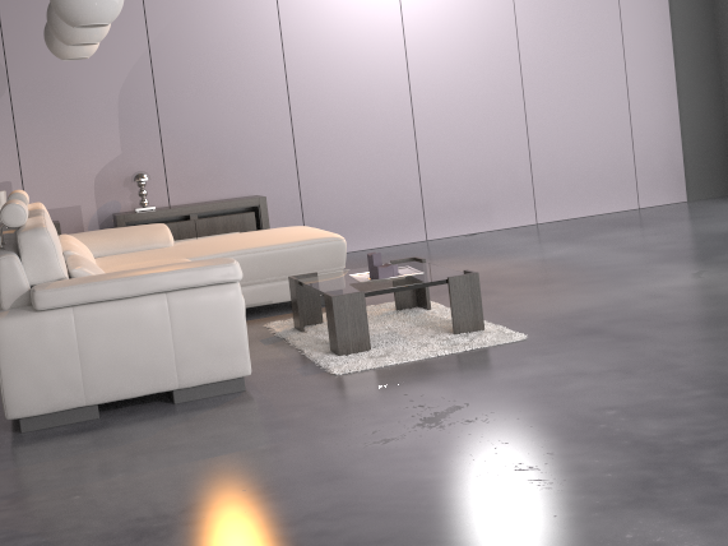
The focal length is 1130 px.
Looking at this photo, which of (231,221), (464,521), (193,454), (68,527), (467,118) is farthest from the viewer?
(467,118)

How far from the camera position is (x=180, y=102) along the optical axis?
8632 millimetres

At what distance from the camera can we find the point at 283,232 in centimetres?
694

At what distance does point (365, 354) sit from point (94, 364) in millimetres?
1168

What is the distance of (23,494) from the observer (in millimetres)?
3666

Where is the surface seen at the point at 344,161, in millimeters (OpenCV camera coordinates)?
(-150, -891, 9025)

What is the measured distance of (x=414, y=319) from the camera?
224 inches

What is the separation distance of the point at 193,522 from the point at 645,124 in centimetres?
745

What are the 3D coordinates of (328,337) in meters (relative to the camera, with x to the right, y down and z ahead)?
(-0.17, 0.31, 5.54)

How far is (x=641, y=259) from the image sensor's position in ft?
22.5

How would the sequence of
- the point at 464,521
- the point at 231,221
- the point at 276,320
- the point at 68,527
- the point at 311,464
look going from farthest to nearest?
the point at 231,221 > the point at 276,320 > the point at 311,464 > the point at 68,527 > the point at 464,521

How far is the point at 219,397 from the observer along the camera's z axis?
463 centimetres

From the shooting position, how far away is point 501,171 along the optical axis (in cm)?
940

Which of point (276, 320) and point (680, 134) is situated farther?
point (680, 134)

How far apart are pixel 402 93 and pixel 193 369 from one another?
4970mm

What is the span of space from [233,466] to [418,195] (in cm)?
576

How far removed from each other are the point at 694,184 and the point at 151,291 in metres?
6.69

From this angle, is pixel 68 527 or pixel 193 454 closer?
pixel 68 527

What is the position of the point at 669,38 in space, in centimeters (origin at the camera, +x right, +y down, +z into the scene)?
(271, -207, 972)

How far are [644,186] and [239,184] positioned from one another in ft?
11.7

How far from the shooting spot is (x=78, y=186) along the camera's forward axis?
8.50m

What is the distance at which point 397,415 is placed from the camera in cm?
399
